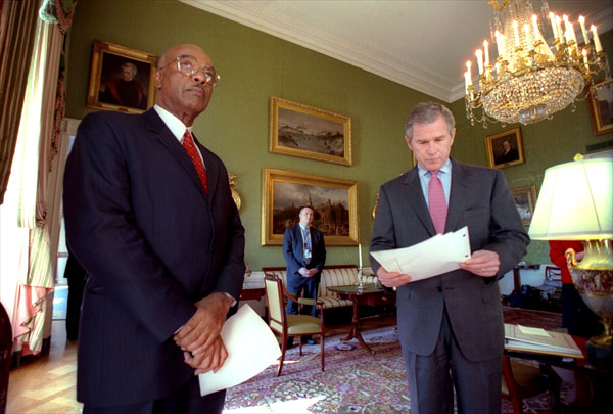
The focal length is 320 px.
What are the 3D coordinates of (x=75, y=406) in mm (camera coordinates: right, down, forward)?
(-1898, 1634, 2600)

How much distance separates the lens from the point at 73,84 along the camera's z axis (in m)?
4.64

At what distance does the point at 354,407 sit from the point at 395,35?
23.4ft

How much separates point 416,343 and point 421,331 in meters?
0.05

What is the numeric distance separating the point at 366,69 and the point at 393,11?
5.12ft

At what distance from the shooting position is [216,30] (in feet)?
19.0

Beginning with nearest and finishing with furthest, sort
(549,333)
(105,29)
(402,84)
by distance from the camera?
(549,333) < (105,29) < (402,84)

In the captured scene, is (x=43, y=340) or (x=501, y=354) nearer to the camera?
(x=501, y=354)

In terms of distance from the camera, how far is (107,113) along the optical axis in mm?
999

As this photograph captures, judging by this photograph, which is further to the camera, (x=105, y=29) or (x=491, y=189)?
(x=105, y=29)

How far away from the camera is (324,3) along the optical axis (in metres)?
6.02

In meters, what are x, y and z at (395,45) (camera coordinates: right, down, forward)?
(2.07, -3.73, 7.33)

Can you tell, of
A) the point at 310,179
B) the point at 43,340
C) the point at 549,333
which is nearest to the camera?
the point at 549,333

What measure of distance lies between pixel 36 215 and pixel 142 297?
3560 millimetres

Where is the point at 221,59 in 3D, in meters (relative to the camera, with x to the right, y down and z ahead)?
(-1.56, -2.68, 5.79)

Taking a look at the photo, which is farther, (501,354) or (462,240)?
(501,354)

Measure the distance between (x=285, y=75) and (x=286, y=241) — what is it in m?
3.52

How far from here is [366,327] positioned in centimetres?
570

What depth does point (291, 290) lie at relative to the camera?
16.6 feet

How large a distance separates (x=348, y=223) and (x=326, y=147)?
1691mm

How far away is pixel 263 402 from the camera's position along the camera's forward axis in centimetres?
279

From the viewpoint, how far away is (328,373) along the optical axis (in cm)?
343

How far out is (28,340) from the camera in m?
3.41
